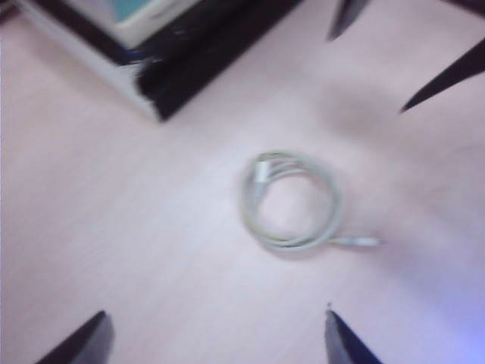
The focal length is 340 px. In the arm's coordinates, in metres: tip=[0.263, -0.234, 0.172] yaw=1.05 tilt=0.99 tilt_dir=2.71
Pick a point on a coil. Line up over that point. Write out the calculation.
Coil: pixel (292, 200)
Going straight down, the gripper lands at: (259, 345)
Offset right in the image ~ 0.025 m
Offset up in the image ~ 0.102 m
Image right, in the arm's axes = (cos(yaw), sin(yaw)) = (cos(1.05), sin(1.05)) = (0.498, 0.867)
Image up, in the arm's axes = (-sin(yaw), cos(yaw)) = (-0.867, 0.498)
Move = offset right * image right + offset up * image up = 0.025 * (0.498, 0.867) + 0.102 * (-0.867, 0.498) = (-0.076, 0.072) m
Target = tip + move = (0.263, -0.234) + (-0.076, 0.072) = (0.187, -0.162) m
Distance to move = sqrt((-0.076)**2 + 0.072**2) = 0.105 m
Lined up to begin with (within 0.02 m)? 0.105 >= 0.02, so no
